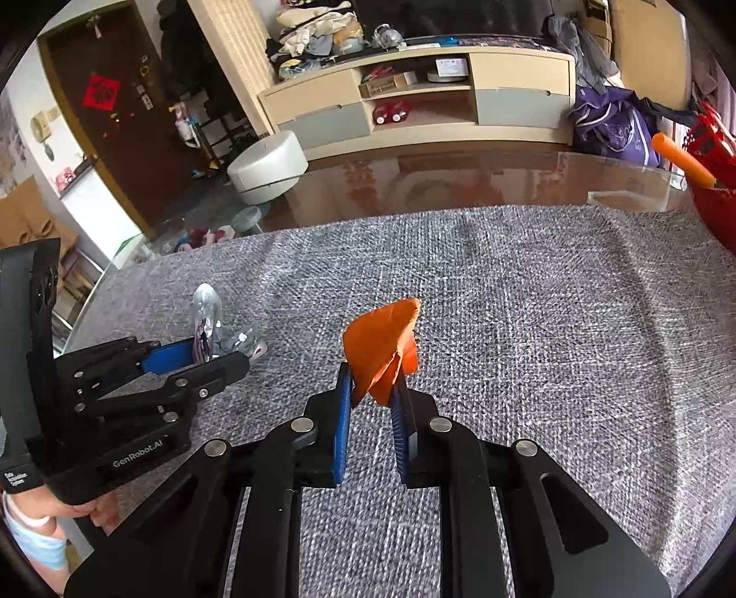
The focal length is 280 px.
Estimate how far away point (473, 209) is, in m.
0.22
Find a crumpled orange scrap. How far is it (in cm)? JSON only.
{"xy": [381, 349], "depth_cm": 10.9}
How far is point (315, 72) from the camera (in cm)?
95.4
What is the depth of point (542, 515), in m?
0.04
